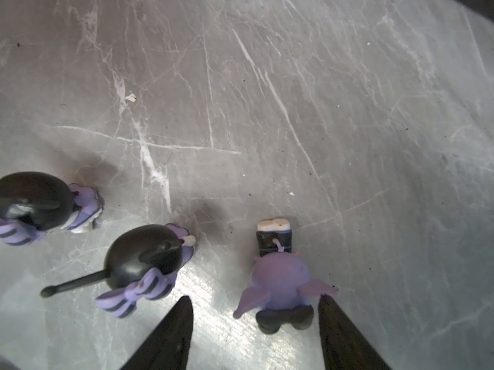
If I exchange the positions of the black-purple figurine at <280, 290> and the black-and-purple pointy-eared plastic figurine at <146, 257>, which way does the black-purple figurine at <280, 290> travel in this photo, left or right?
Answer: Left
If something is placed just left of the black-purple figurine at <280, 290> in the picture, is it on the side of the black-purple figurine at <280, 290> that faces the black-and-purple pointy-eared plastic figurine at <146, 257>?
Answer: Yes
